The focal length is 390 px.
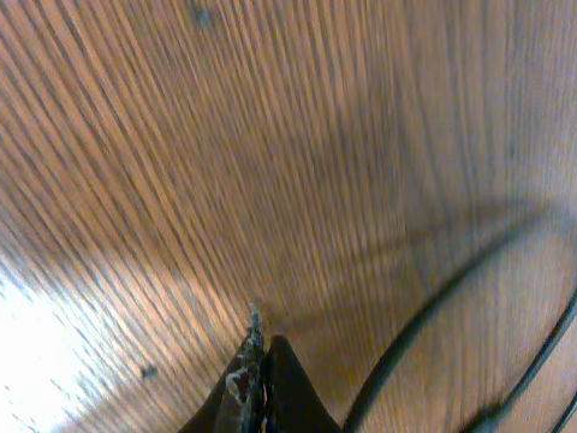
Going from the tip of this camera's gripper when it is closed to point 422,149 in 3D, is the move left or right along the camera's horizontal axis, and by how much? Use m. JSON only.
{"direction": "right", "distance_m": 0.040}

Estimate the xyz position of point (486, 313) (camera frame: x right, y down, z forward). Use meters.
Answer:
(0.078, 0.038, 0.156)

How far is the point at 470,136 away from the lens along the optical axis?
11.0cm

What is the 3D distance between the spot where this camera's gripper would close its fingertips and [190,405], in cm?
3.2

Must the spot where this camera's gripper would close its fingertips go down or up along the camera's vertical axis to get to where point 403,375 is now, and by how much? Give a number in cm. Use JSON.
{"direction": "down", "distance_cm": 2.6}

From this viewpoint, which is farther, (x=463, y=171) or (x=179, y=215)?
(x=463, y=171)

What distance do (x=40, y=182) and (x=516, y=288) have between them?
0.17 metres

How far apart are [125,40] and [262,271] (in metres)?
0.06

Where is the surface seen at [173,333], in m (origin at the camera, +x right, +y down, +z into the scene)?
(-0.028, 0.029, 0.094)

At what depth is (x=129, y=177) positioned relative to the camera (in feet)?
0.24

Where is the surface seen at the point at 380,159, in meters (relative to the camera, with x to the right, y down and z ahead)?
(0.023, -0.014, 0.099)

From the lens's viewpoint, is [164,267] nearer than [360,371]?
Yes

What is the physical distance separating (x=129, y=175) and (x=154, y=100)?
0.049ft

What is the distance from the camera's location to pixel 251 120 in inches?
3.13

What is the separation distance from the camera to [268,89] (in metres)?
0.08

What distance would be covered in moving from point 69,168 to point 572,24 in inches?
5.18

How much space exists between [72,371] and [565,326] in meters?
0.22

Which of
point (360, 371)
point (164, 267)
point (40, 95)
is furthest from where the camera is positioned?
point (360, 371)

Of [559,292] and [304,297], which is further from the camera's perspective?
[559,292]

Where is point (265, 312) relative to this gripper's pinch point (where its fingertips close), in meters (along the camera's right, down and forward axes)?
(-0.002, -0.009, 0.008)

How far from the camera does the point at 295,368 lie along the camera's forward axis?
0.07m

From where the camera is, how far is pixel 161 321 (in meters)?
0.09

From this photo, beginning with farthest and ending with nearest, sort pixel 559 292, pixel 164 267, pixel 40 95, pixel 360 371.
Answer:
pixel 559 292, pixel 360 371, pixel 164 267, pixel 40 95

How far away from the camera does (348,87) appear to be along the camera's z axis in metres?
0.09

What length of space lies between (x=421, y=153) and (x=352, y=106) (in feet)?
0.09

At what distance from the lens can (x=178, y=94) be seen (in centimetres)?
7.1

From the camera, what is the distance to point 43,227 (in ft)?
0.23
